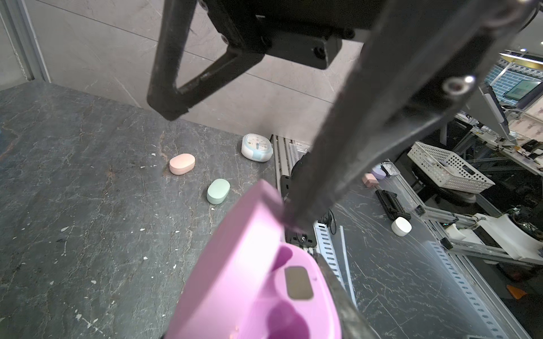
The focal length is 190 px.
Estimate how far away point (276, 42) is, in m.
0.116
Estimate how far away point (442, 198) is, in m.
1.027
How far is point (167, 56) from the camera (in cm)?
8.9
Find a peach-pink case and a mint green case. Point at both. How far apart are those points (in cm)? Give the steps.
Peach-pink case: at (181, 164), depth ≈ 44.5 cm
Mint green case: at (218, 191), depth ≈ 42.0 cm
Offset across the image ≈ 10.7 cm
Depth offset = 44.5 - 42.0 = 2.5 cm
Straight-line distance = √(offset across the image² + depth offset²) = √(10.7² + 2.5²) = 11.0 cm
